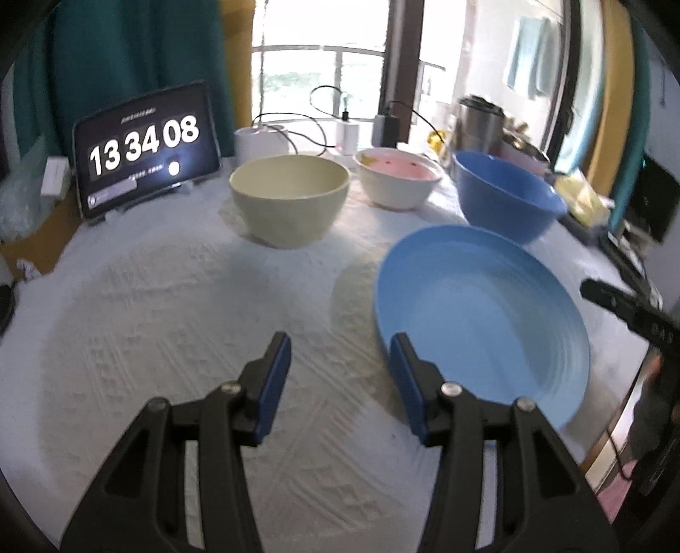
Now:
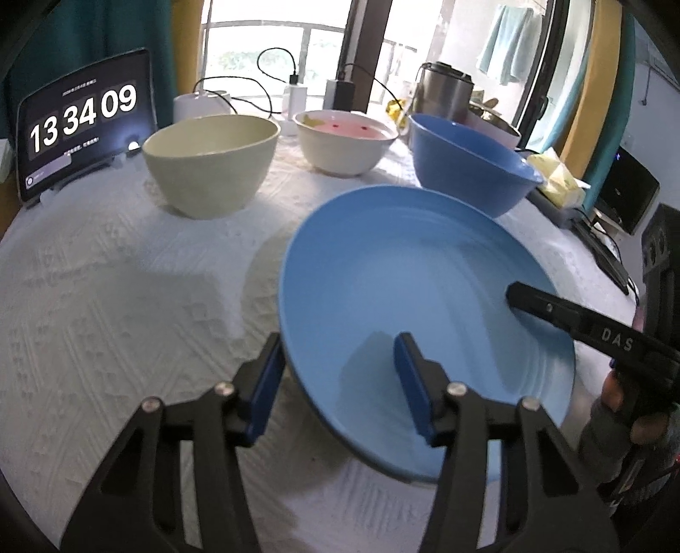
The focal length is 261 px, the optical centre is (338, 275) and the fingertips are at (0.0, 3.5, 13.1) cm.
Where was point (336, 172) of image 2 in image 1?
[393, 207]
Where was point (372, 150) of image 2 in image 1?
[423, 187]
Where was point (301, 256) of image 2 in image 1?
[386, 287]
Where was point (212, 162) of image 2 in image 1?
[303, 204]
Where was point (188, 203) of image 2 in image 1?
[277, 235]
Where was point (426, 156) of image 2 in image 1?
[470, 194]
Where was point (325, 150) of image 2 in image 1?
[382, 187]
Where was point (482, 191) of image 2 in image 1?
[517, 221]
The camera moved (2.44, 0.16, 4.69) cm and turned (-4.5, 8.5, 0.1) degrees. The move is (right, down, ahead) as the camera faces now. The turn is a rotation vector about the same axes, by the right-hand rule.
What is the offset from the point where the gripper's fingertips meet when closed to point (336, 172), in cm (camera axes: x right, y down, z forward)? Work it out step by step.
Same point in image 1: (393, 207)
Lens distortion: too large to triangulate
Depth by eye ≈ 26.9 cm
Right of the camera ≈ -0.2 cm
Down from the camera ≈ -11.2 cm
Offset = (right, down, depth) - fingertips = (-0.2, -11.2, 26.9) - (0.0, 3.5, 13.1) = (-0.2, -14.7, 13.8) cm
Between the fingers? no
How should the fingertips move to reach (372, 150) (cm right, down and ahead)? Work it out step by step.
Same point in image 1: (423, 187)
Lens distortion: too large to triangulate
Depth by eye ≈ 24.4 cm
Right of the camera ≈ 3.5 cm
Down from the camera ≈ -12.7 cm
Offset = (right, down, depth) - fingertips = (3.5, -12.7, 24.4) - (0.0, 3.5, 13.1) = (3.5, -16.2, 11.3) cm
Between the fingers? no
